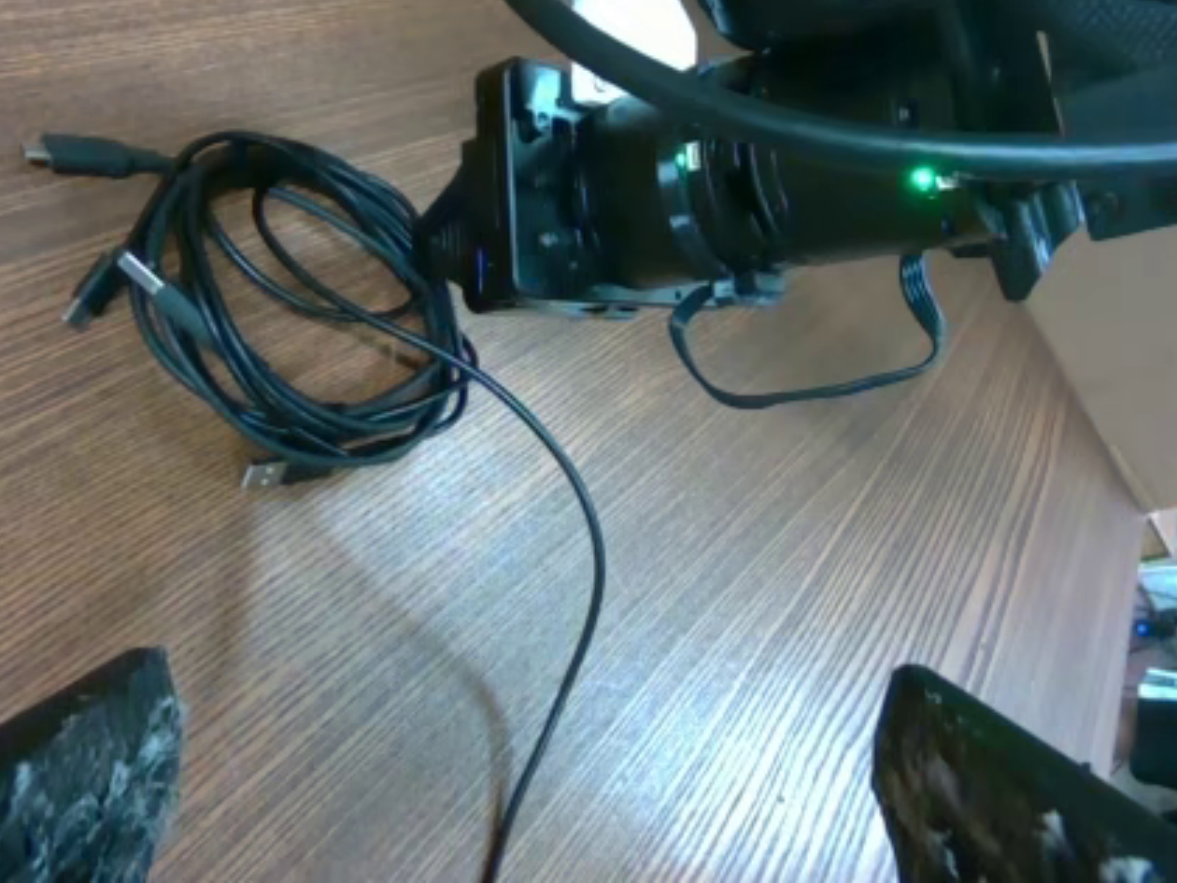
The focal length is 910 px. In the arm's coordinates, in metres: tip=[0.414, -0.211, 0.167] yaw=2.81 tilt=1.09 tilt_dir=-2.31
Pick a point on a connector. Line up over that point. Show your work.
Connector: pixel (79, 155)
Where the gripper would land: (85, 789)
Gap right in the picture ≈ -0.044 m
Gap up in the picture ≈ 0.174 m
Picture right, in the arm's axes = (cos(yaw), sin(yaw)) = (cos(2.81), sin(2.81)) = (-0.946, 0.326)
Picture up, in the arm's axes = (-sin(yaw), cos(yaw)) = (-0.326, -0.946)
Move = gap right * picture right + gap up * picture up = -0.044 * (-0.946, 0.326) + 0.174 * (-0.326, -0.946) = (-0.015, -0.179) m
New position = tip + move = (0.414, -0.211) + (-0.015, -0.179) = (0.399, -0.390) m
Length of the move = sqrt((-0.015)^2 + (-0.179)^2) = 0.180 m
Lined up before the move (within 0.02 m)? 0.180 >= 0.02, so no
